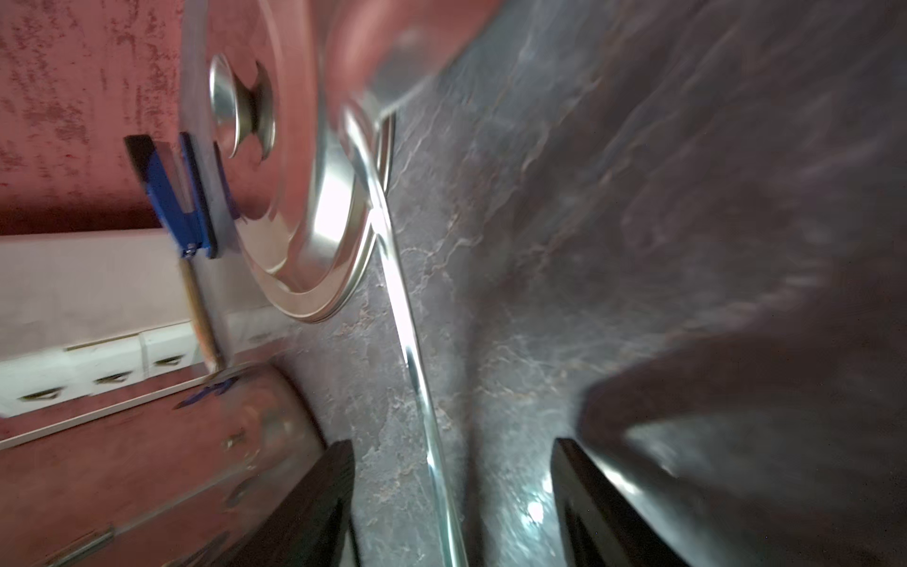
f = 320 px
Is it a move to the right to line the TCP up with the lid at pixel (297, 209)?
No
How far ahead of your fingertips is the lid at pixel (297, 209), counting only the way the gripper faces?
Approx. 114mm
